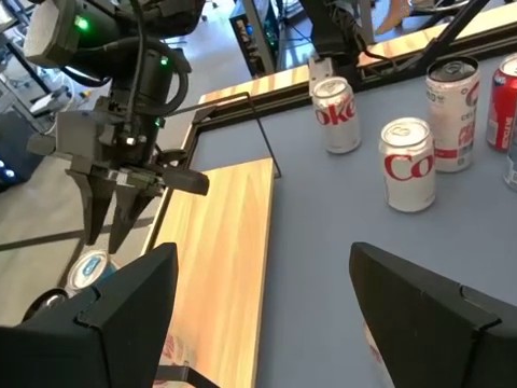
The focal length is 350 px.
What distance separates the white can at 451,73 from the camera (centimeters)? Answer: I'd say 43.4 centimeters.
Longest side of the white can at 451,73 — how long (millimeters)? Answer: That's around 157 millimeters.
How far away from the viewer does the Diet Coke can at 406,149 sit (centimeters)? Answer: Approximately 42.0 centimeters.
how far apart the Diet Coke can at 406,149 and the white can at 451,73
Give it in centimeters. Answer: Estimated: 11.8 centimeters.
